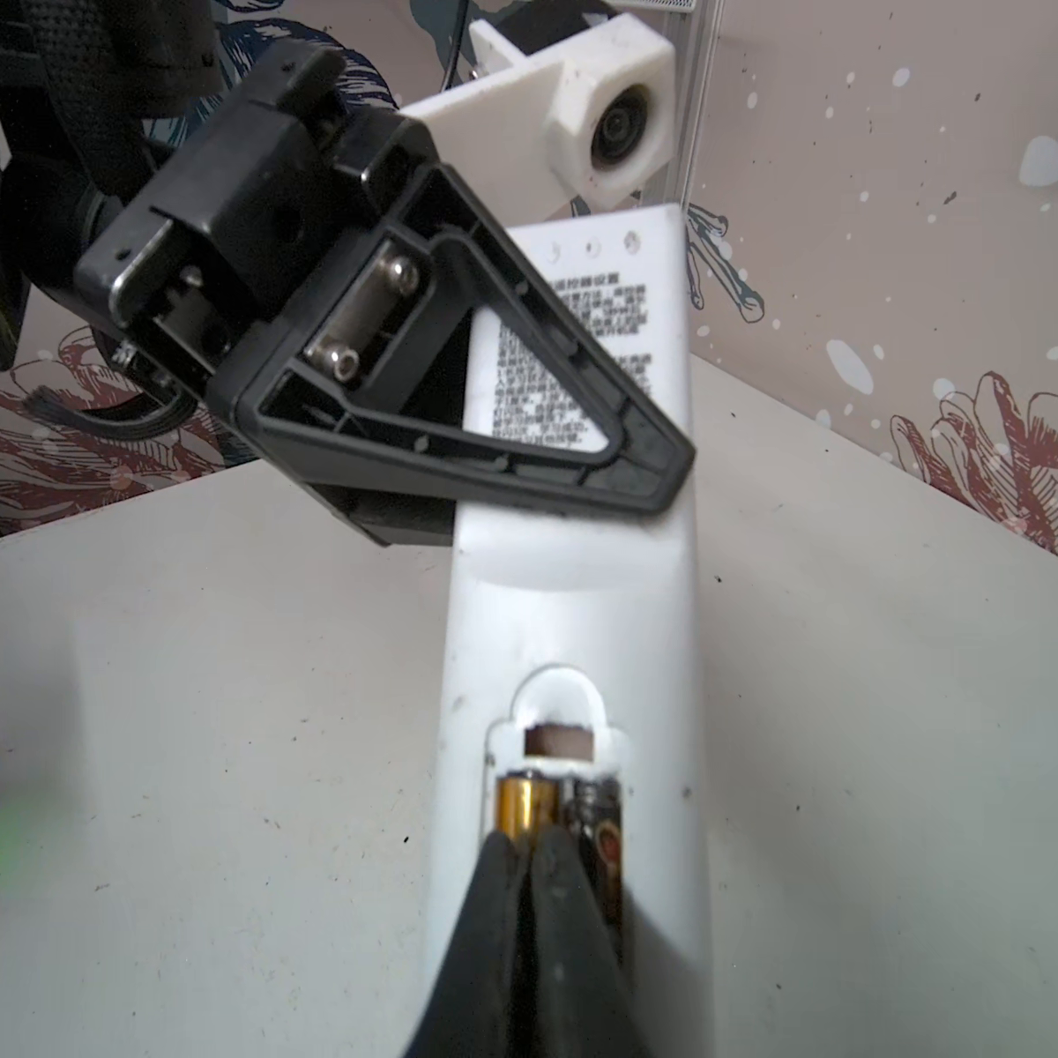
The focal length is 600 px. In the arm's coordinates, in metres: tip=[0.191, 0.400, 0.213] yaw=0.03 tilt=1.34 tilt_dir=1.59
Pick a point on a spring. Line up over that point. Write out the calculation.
Spring: pixel (586, 790)
Going straight down, the gripper lands: below the image
Offset right in the image ≈ 0.010 m
Offset up in the image ≈ 0.007 m
Image right, in the arm's axes = (cos(yaw), sin(yaw)) = (cos(0.03), sin(0.03)) = (1.000, 0.030)
Image up, in the arm's axes = (-sin(yaw), cos(yaw)) = (-0.030, 1.000)
Move = offset right × image right + offset up × image up = 0.010 × (1.000, 0.030) + 0.007 × (-0.030, 1.000) = (0.010, 0.007) m
New position = tip + move = (0.191, 0.400) + (0.010, 0.007) = (0.201, 0.407) m
Length of the move = √(0.010² + 0.007²) = 0.012 m
Lined up already (within 0.02 m)? 0.012 < 0.02, so yes
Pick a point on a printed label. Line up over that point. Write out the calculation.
Printed label: pixel (545, 384)
Going straight down, the gripper lands: below the image
Offset right in the image ≈ 0.003 m
Offset up in the image ≈ 0.070 m
Image right, in the arm's axes = (cos(yaw), sin(yaw)) = (cos(0.03), sin(0.03)) = (1.000, 0.030)
Image up, in the arm's axes = (-sin(yaw), cos(yaw)) = (-0.030, 1.000)
Move = offset right × image right + offset up × image up = 0.003 × (1.000, 0.030) + 0.070 × (-0.030, 1.000) = (0.001, 0.070) m
New position = tip + move = (0.191, 0.400) + (0.001, 0.070) = (0.192, 0.470) m
Length of the move = √(0.001² + 0.070²) = 0.070 m
Lined up already (within 0.02 m)? 0.070 ≥ 0.02, so no
